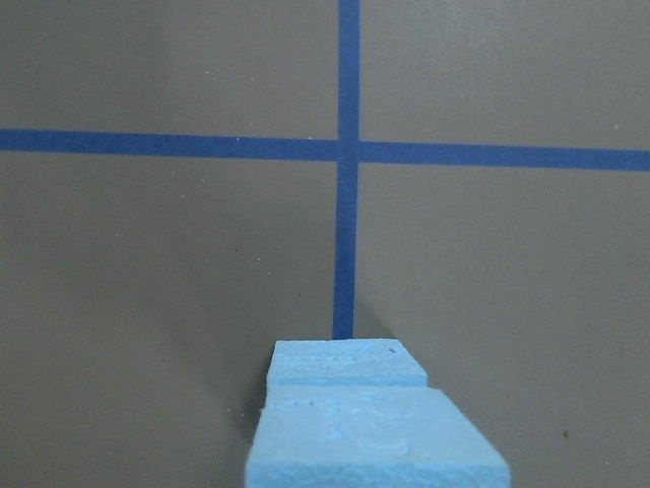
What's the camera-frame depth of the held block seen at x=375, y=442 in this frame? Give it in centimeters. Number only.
11
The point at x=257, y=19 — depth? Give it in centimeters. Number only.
22
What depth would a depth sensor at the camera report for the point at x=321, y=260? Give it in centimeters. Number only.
22
